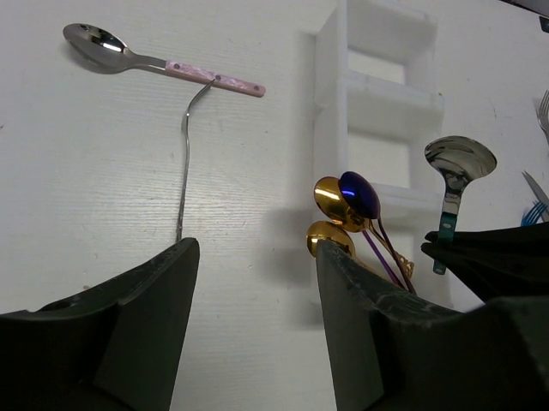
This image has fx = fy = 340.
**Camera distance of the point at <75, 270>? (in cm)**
30.5 cm.

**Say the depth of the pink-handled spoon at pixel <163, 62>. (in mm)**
366 mm.

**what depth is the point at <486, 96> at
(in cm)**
Close to 53.9 cm.

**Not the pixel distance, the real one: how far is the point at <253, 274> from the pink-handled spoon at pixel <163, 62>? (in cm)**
Somewhere around 25.1 cm.

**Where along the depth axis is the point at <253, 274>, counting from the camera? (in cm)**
The point at <253, 274> sits about 35.8 cm away.

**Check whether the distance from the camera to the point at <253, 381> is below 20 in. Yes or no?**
Yes.

